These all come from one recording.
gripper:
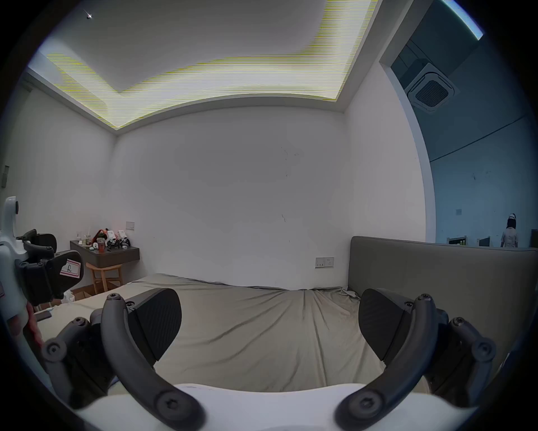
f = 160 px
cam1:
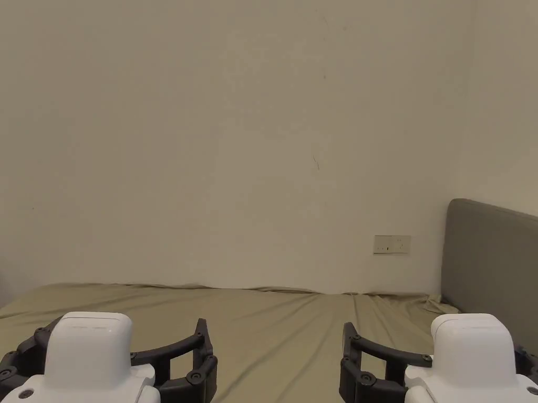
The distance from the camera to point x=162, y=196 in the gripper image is 1.44 metres.
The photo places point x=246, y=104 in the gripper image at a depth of 1.46 metres.
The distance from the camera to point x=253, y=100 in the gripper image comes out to 1.39 metres.
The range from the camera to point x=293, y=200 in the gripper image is 1.41 metres.
